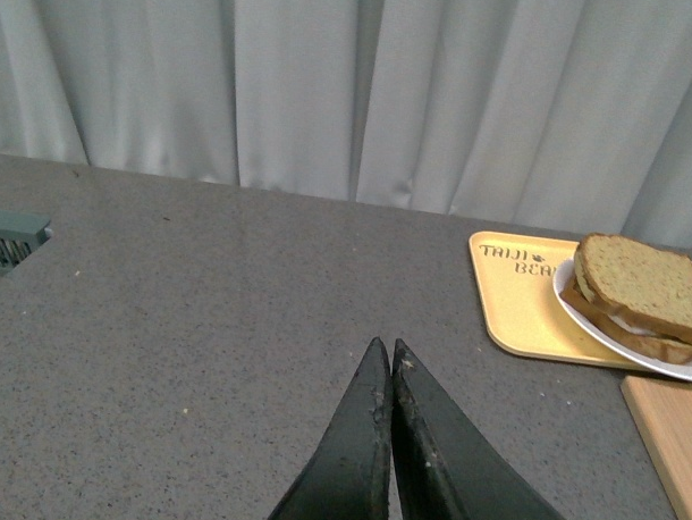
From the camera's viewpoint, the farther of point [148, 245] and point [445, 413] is point [148, 245].
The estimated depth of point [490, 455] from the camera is 0.065 meters.
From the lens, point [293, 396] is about 0.396 meters away.
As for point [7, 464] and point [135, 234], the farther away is point [135, 234].
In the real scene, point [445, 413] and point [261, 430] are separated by 0.324 meters, point to point.
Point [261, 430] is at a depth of 0.364 meters.
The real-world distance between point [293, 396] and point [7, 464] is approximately 0.218 meters.
